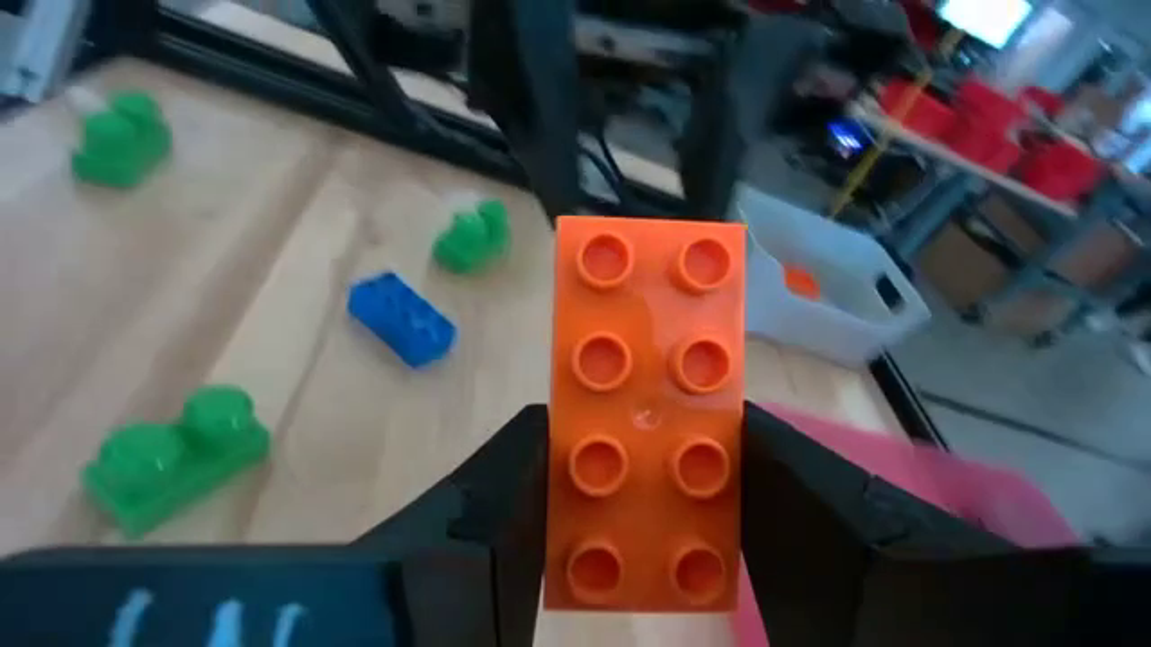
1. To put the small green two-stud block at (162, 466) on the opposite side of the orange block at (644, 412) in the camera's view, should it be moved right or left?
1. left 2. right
2
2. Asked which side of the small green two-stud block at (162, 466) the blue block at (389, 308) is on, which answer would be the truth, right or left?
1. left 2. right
2
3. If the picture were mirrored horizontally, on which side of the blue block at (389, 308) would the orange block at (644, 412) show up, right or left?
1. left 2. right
1
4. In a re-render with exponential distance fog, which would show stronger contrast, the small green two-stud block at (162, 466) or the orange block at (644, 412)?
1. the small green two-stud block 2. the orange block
2
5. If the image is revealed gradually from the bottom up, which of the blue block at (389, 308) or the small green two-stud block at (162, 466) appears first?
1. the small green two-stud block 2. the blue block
1
